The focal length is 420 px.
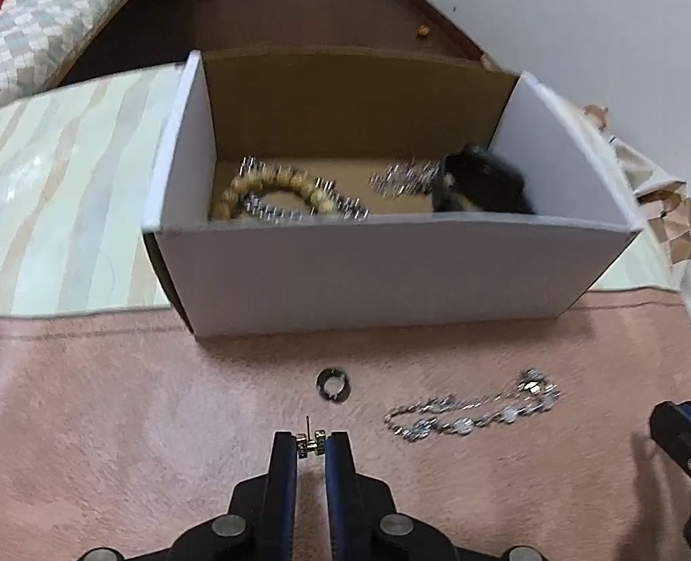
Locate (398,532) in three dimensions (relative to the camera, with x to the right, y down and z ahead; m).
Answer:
(0.011, 0.045, 0.066)

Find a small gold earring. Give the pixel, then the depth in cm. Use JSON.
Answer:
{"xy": [311, 441], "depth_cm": 13.3}

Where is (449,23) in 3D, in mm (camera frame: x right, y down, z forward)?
(433, -1040, 1409)

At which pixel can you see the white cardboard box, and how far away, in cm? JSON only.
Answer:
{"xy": [373, 275], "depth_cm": 13.8}

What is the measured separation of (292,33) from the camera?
4.340ft

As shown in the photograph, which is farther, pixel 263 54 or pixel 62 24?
pixel 62 24

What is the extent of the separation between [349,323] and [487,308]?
0.198ft

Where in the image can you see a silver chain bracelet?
(471, 412)

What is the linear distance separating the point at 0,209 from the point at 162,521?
213 mm

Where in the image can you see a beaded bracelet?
[264, 184]

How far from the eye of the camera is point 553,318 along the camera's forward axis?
190 millimetres

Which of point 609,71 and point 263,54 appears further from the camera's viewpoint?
point 609,71

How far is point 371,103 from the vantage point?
8.15 inches

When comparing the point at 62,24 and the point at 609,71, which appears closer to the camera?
the point at 62,24

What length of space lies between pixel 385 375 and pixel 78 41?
61.9cm

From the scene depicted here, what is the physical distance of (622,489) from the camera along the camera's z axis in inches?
5.64

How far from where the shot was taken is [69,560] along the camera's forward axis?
0.10 m

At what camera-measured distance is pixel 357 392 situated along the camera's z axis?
15.7cm

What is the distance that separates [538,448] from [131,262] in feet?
0.66

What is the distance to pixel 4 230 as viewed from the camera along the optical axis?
0.18m

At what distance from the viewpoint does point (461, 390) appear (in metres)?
0.16
